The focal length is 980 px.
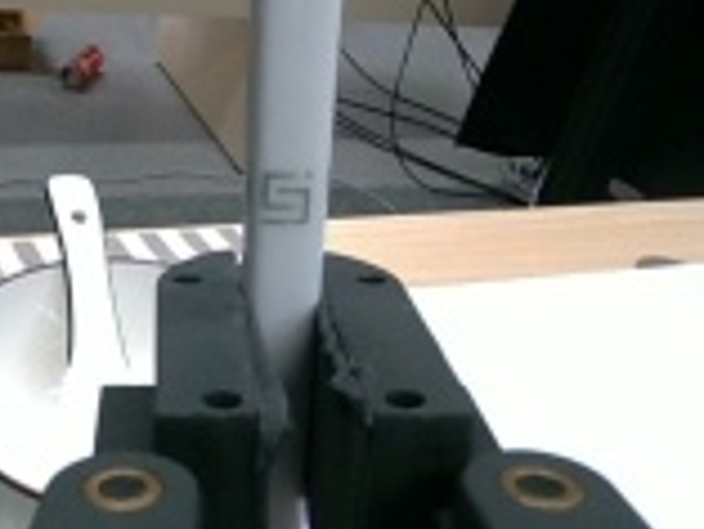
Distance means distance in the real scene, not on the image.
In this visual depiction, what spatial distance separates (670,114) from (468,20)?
1.520 ft

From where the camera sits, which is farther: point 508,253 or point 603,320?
point 508,253

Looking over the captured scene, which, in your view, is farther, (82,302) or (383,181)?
(383,181)

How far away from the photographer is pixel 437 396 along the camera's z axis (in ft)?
0.264

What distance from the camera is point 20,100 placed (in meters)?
2.038

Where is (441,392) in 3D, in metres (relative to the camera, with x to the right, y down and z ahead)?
(0.007, 0.010, 0.082)

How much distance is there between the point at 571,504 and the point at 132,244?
0.445 metres

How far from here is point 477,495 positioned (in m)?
0.071

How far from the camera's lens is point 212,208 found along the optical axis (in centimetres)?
185.2

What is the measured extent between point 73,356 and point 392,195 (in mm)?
1773

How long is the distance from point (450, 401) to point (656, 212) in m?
0.638

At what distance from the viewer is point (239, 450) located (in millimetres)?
77

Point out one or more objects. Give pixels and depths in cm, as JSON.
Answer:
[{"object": "white chopstick", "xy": [293, 65], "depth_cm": 8.3}]

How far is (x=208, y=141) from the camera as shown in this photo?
6.866ft

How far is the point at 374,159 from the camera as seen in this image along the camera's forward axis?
7.164 feet

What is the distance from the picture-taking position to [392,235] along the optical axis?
0.575 m

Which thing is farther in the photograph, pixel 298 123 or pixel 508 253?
pixel 508 253

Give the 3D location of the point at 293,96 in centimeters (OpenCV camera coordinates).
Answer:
(-0.5, -1.5, 8.5)
